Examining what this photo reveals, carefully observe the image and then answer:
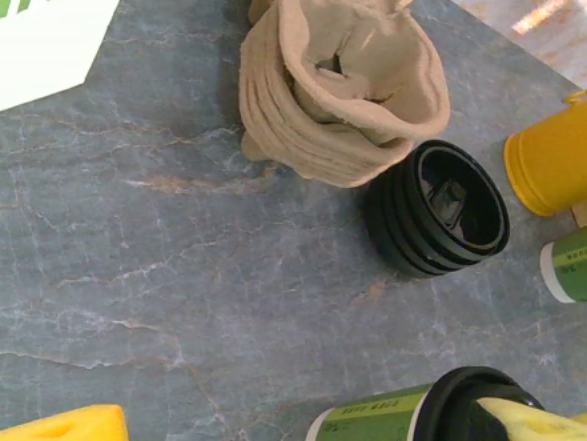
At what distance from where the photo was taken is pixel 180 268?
0.969 feet

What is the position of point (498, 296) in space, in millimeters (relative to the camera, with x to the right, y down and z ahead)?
(178, 66, 453)

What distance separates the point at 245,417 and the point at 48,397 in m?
0.10

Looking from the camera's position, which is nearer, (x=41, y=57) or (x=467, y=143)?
(x=41, y=57)

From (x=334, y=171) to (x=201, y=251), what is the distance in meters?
0.09

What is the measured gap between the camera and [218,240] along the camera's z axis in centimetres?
31.5

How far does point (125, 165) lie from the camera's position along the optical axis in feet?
0.97

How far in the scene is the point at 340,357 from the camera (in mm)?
338

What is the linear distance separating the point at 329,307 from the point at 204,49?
19.1cm

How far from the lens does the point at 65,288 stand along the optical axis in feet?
0.84

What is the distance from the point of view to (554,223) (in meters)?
0.55

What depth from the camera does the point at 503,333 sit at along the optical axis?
0.44 metres

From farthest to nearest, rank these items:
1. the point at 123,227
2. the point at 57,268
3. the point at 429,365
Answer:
the point at 429,365 > the point at 123,227 > the point at 57,268

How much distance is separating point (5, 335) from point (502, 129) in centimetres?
48.9

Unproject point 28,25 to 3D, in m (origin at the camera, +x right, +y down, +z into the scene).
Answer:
(-0.104, -0.076, 0.204)

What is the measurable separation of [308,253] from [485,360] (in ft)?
0.60

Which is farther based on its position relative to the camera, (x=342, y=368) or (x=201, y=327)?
(x=342, y=368)

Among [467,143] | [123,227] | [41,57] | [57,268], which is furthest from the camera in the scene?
[467,143]

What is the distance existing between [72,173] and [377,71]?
19.5 centimetres

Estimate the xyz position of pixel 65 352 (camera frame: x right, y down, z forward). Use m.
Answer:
(-0.109, 0.063, 0.248)

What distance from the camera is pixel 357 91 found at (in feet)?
1.10

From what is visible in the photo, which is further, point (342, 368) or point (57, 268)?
point (342, 368)

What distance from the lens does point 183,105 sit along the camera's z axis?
33.0 cm
